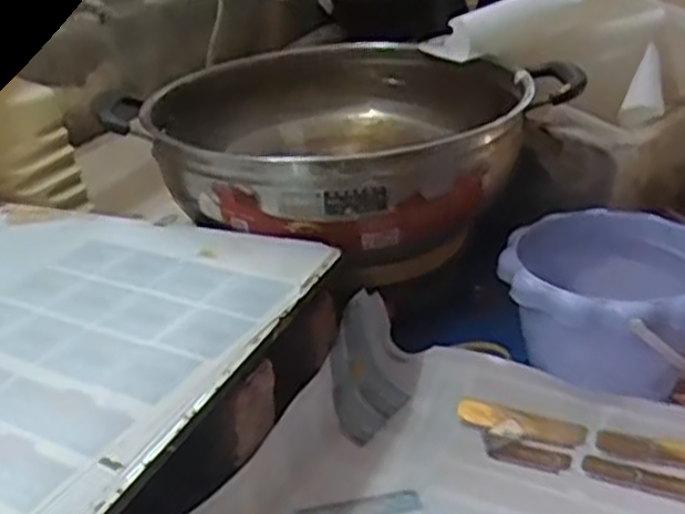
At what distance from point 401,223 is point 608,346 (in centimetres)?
17.0

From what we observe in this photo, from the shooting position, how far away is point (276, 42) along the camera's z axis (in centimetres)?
129.4

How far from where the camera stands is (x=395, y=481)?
57.5 cm

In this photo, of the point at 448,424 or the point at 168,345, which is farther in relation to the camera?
the point at 448,424

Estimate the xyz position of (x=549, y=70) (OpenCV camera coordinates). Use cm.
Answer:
(18.2, -16.4, 72.6)

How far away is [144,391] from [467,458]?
0.249 m

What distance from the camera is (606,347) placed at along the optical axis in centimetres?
56.8

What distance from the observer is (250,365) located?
0.492 meters

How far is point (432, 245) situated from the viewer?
64.0cm

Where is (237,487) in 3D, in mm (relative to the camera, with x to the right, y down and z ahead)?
(-65, 143, 509)

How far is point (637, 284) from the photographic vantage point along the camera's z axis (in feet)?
2.282

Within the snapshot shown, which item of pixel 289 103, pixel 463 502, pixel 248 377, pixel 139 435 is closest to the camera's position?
pixel 139 435

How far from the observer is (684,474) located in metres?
0.557

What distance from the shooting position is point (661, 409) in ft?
1.938

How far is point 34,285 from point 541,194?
0.505m

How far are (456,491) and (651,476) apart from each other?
0.431 ft

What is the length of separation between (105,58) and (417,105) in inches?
26.44

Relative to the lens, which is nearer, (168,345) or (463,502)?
(168,345)

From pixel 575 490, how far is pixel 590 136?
33.7 cm

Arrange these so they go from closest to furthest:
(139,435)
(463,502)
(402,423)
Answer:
(139,435), (463,502), (402,423)

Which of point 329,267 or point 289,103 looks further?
point 289,103

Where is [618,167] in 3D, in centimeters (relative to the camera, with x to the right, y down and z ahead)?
(25.1, -8.1, 75.6)

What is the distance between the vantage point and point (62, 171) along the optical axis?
0.776m
